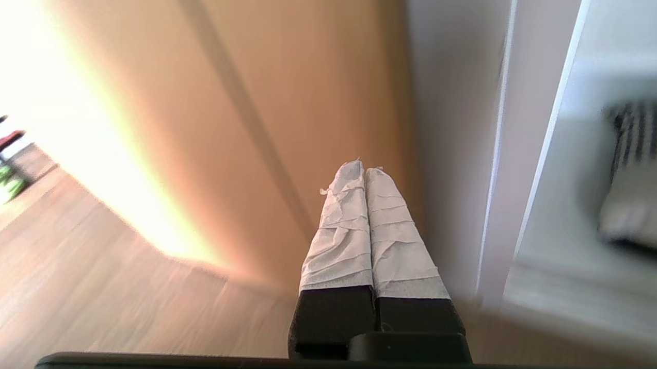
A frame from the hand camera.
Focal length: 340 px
Less than 47 centimeters between the lens and the point at (570, 298)? True or false? -> false
How long would a straight line from the point at (582, 235) to the point at (497, 214) be? -> About 31.8 centimeters, straight-line.
In this picture, how far from the camera is the point at (597, 181)? -> The camera is 74.2 centimeters from the point at (597, 181).
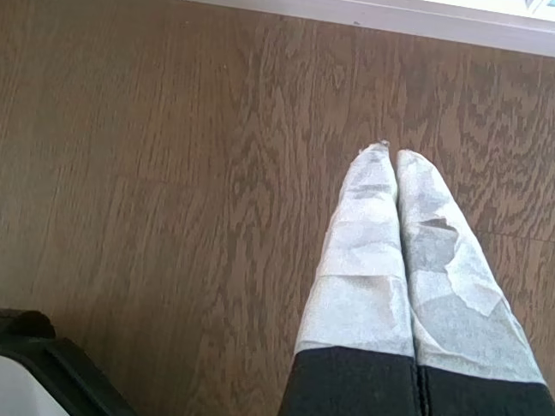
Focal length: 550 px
Less than 100 centimeters between the lens and the point at (331, 178)? True or false? -> true
How long would a straight line from the point at (451, 157) to the point at (281, 102) be? -> About 20.6 centimeters, straight-line.
In this picture, how far from the camera is the point at (180, 407)? -> The camera is 61.8 centimeters from the point at (180, 407).
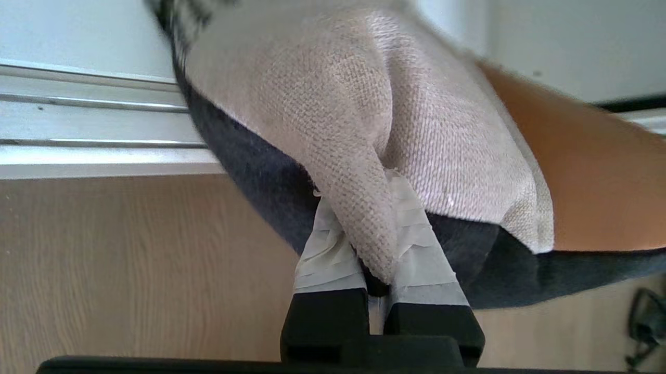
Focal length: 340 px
Less than 20 centimeters between the lens and the point at (188, 336)? True or false? -> false
How long would a straight line from the point at (468, 36) to the point at (259, 280) be? -> About 63.5 centimeters, straight-line.
In this picture, how far from the camera is the point at (57, 170)? -> The camera is 35.4 centimeters from the point at (57, 170).
